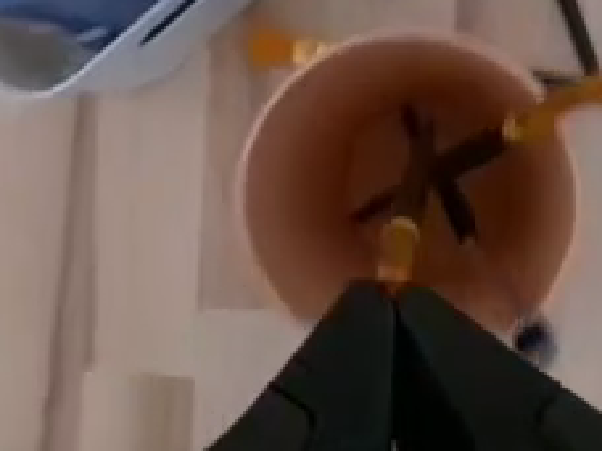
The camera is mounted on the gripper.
Depth-wise, point 326,296 or point 209,365: which comes first? point 326,296
Depth-wise, point 275,428 or the orange cup at 304,214: which comes first? point 275,428
Depth-wise, point 600,230 or point 468,85: which comes first? point 468,85
Depth-wise, point 386,38 or point 307,233: which comes first? point 386,38
How far apart, point to point, are the orange cup at 304,214 and point 600,230? No need to be exact. around 129 mm
